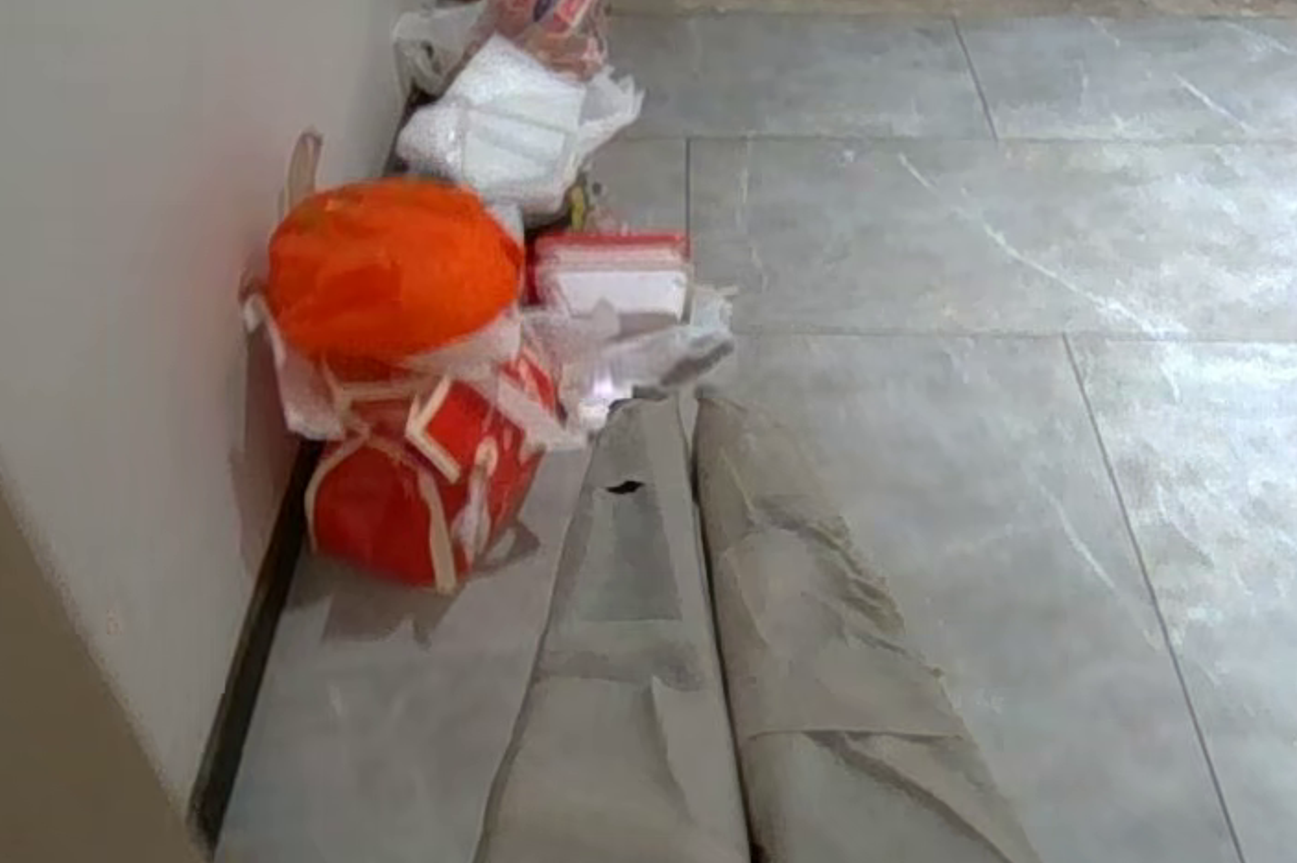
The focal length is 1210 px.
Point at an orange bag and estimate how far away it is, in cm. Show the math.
Location: (395, 262)
Endpoints: (267, 274), (520, 266)
Span in the image = √((520 - 267)² + (274 - 266)²) = 253 px
Physical span ≈ 19.9 cm
Distance from the camera = focal length × physical span / span in the image = 1210 × 19.9 / 253 = 95.2 cm
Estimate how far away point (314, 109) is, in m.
1.168
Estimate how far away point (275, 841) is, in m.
0.913
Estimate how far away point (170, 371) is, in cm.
85.0
